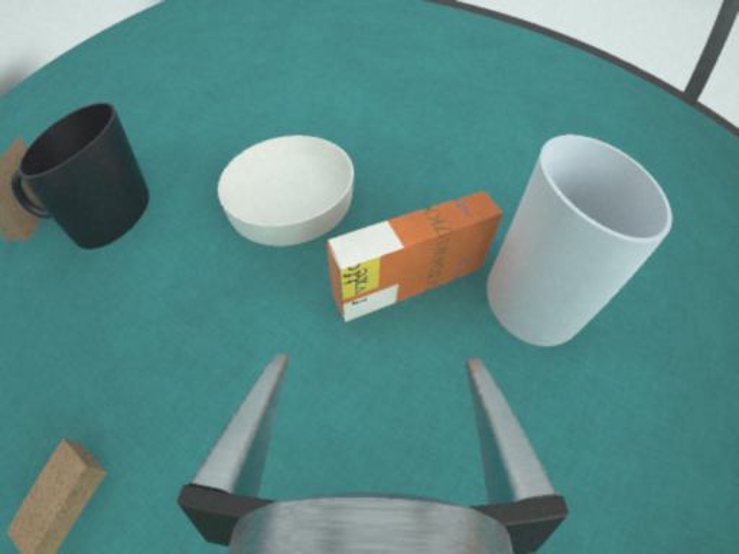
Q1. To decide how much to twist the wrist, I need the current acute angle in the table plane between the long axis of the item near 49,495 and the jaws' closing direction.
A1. About 63°

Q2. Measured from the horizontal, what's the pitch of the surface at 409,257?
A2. About 90°

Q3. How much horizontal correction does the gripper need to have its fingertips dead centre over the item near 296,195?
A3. About 0.17 metres

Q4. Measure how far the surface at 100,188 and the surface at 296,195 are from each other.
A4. About 0.15 metres

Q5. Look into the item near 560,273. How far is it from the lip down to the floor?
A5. About 0.10 metres

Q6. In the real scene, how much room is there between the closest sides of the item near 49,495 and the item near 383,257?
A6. About 0.17 metres

